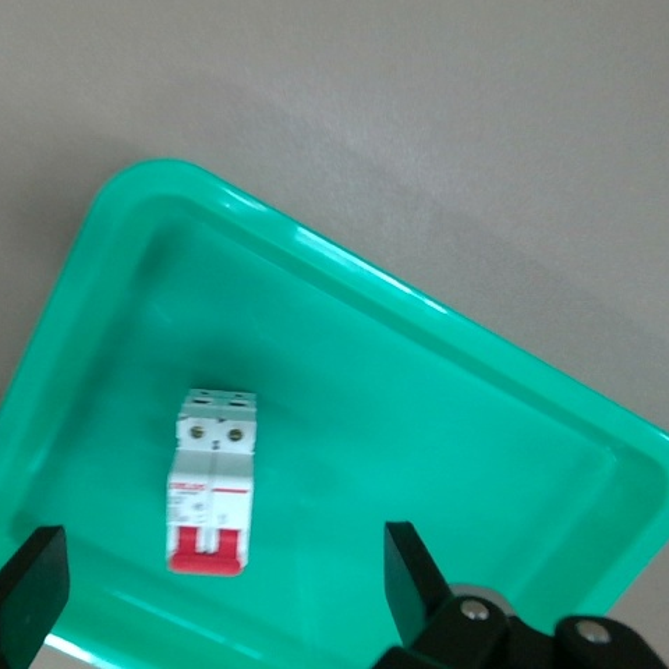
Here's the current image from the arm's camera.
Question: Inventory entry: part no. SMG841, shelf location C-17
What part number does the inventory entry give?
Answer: The part number is SMG841.

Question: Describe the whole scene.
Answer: A shiny green tray with rounded corners sits at an angle on a plain grey surface. Inside it is a white two-pole circuit breaker with a red toggle. Parts of a black gripper, with metal screws showing, are visible along the bottom edge.

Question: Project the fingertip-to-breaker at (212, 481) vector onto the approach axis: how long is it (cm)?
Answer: 6.8 centimeters

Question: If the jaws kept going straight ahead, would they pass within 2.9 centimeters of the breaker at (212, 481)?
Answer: Yep

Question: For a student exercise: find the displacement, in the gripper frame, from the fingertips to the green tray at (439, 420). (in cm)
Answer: Right 10.8 centimeters, up 0.0 centimeters, forward 12.6 centimeters

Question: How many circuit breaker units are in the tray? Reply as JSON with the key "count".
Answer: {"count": 1}

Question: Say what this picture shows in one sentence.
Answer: A white circuit breaker with a red switch lies in a green plastic tray, with black gripper fingers reaching in from the bottom of the view.

